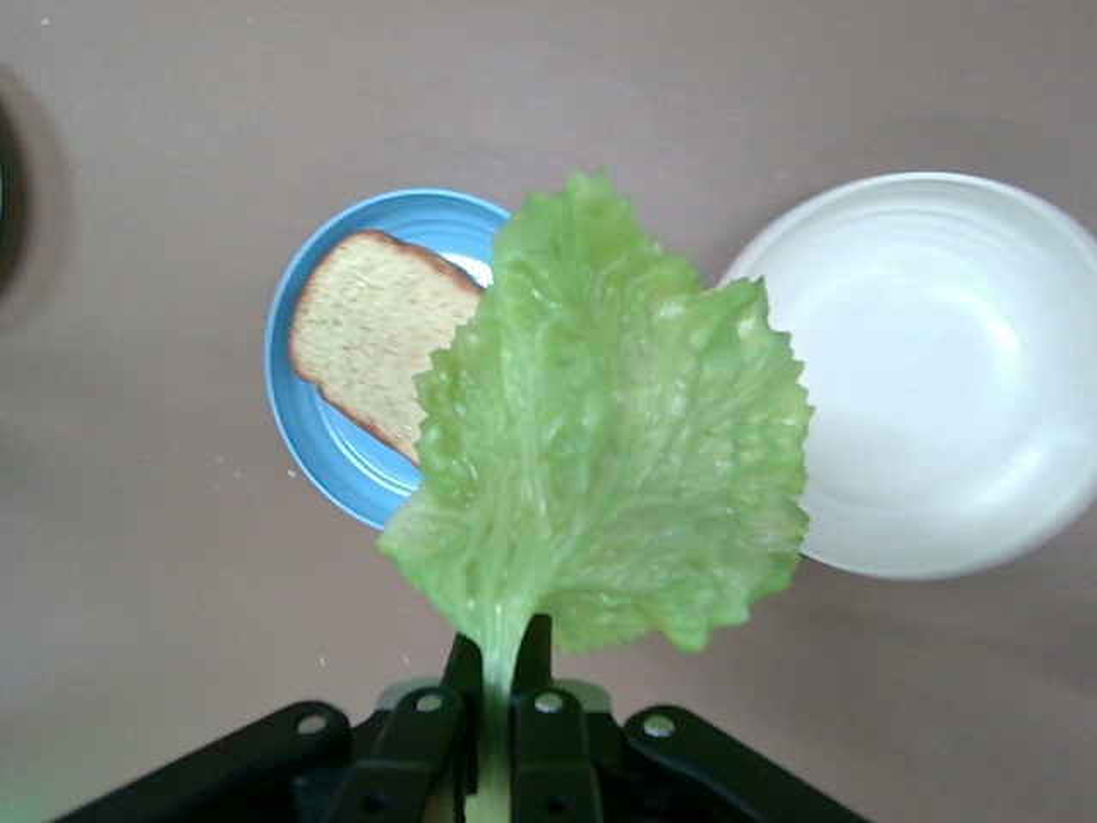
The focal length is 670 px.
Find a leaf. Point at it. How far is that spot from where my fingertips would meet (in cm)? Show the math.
Where the fingertips would meet: at (509, 656), depth ≈ 16.4 cm
Leaf: at (607, 431), depth ≈ 13.5 cm
Forward = object depth - fingertip depth = 13.5 - 16.4 = -2.9 cm
Right of the fingertips ≈ 2.2 cm
Down from the fingertips ≈ -5.6 cm
Total distance = √(forward² + right² + down²) = √((-2.9)² + 2.2² + (-5.6)²) = 6.7 cm
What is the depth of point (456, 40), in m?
0.373
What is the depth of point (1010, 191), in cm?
30.1
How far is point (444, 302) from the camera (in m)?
0.349
